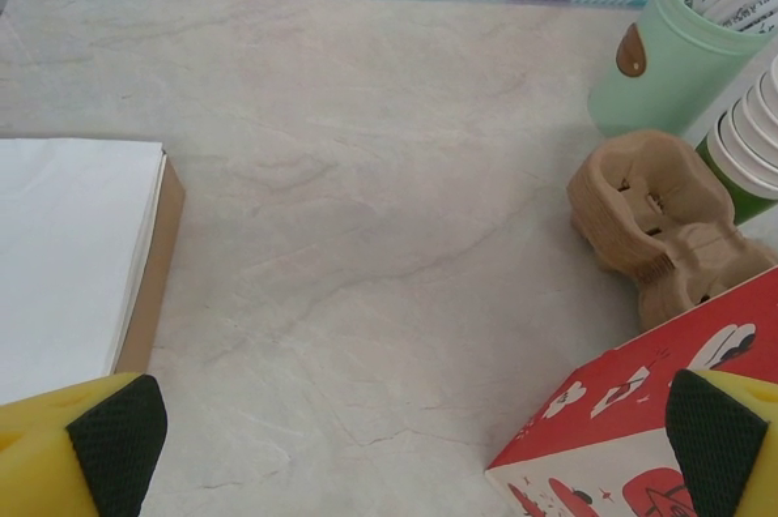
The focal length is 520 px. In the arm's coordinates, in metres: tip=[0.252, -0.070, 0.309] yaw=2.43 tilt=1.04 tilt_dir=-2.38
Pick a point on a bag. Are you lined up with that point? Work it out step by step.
Bag: pixel (608, 421)
Spot straight below the gripper: (344, 501)
Error right in the picture: about 0.112 m
Error up in the picture: about 0.024 m
Picture right, in the arm's axes = (cos(yaw), sin(yaw)) = (cos(2.43), sin(2.43)) = (-0.757, 0.653)
Picture up, in the arm's axes = (-sin(yaw), cos(yaw)) = (-0.653, -0.757)
Move = error right * picture right + error up * picture up = 0.112 * (-0.757, 0.653) + 0.024 * (-0.653, -0.757) = (-0.100, 0.055) m
Goal = tip + move = (0.252, -0.070) + (-0.100, 0.055) = (0.152, -0.015) m
Distance to move = sqrt((-0.100)^2 + 0.055^2) = 0.114 m
Lined up (within 0.02 m)? 0.114 >= 0.02, so no
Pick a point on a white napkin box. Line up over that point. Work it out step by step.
White napkin box: pixel (66, 256)
Spot straight below the gripper: (344, 501)
Error right in the picture: about -0.192 m
Error up in the picture: about 0.133 m
Picture right, in the arm's axes = (cos(yaw), sin(yaw)) = (cos(2.43), sin(2.43)) = (-0.757, 0.653)
Picture up, in the arm's axes = (-sin(yaw), cos(yaw)) = (-0.653, -0.757)
Move = error right * picture right + error up * picture up = -0.192 * (-0.757, 0.653) + 0.133 * (-0.653, -0.757) = (0.058, -0.226) m
Goal = tip + move = (0.252, -0.070) + (0.058, -0.226) = (0.310, -0.296) m
Distance to move = sqrt(0.058^2 + (-0.226)^2) = 0.233 m
Lined up to begin with (within 0.02 m)? 0.233 >= 0.02, so no
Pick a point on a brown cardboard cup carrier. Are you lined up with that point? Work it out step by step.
Brown cardboard cup carrier: pixel (660, 210)
Spot straight below the gripper: (344, 501)
Error right in the picture: about 0.251 m
Error up in the picture: about 0.211 m
Picture right, in the arm's axes = (cos(yaw), sin(yaw)) = (cos(2.43), sin(2.43)) = (-0.757, 0.653)
Picture up, in the arm's axes = (-sin(yaw), cos(yaw)) = (-0.653, -0.757)
Move = error right * picture right + error up * picture up = 0.251 * (-0.757, 0.653) + 0.211 * (-0.653, -0.757) = (-0.328, 0.004) m
Goal = tip + move = (0.252, -0.070) + (-0.328, 0.004) = (-0.076, -0.066) m
Distance to move = sqrt((-0.328)^2 + 0.004^2) = 0.328 m
Lined up (within 0.02 m)? 0.328 >= 0.02, so no
